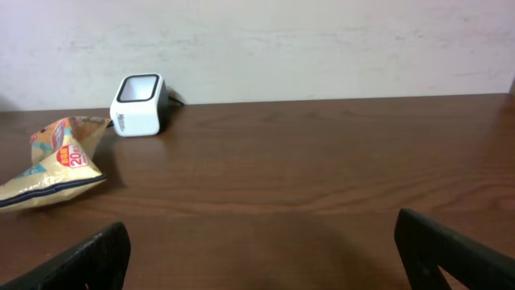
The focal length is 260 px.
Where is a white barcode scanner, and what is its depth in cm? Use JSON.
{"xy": [138, 111], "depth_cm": 47.0}
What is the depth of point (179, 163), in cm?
41.4
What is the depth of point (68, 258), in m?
0.07
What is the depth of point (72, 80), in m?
0.60
